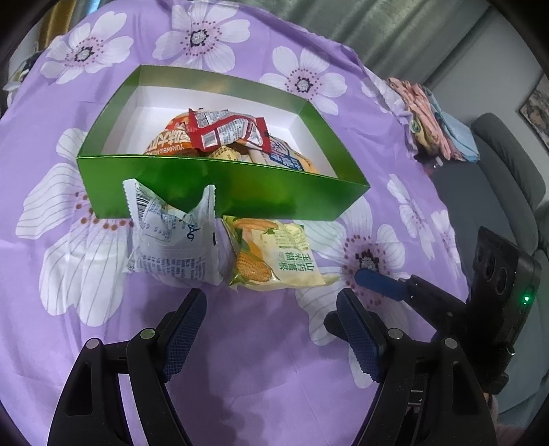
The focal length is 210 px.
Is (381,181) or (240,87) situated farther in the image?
(381,181)

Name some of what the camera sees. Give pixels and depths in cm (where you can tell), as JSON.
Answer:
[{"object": "green box", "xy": [223, 187], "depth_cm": 15.5}, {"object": "yellow corn packet", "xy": [277, 257], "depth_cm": 16.5}, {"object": "white packet", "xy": [173, 240], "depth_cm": 11.6}, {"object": "grey sofa", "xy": [507, 178]}, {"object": "purple flowered cloth", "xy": [260, 371], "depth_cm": 13.3}]

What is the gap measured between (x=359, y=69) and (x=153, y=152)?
0.596 metres

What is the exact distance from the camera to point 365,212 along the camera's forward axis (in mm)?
311

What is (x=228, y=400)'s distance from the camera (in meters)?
0.111

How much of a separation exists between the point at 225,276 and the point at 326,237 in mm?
128

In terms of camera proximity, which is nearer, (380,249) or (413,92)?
(380,249)

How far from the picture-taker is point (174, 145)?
157 mm

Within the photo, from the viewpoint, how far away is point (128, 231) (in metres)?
0.145

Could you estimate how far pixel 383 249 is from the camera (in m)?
0.283

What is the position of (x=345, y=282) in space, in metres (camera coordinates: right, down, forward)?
(0.078, 0.052, 0.215)

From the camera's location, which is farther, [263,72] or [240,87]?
[263,72]

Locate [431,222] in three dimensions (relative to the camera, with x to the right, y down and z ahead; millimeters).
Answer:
(501, -37, 531)

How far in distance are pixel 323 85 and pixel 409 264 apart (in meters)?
0.489

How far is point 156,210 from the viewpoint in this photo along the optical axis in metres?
0.117

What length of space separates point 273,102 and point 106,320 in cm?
34.2

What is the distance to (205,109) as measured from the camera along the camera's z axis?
263mm

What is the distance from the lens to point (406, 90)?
21.36 inches
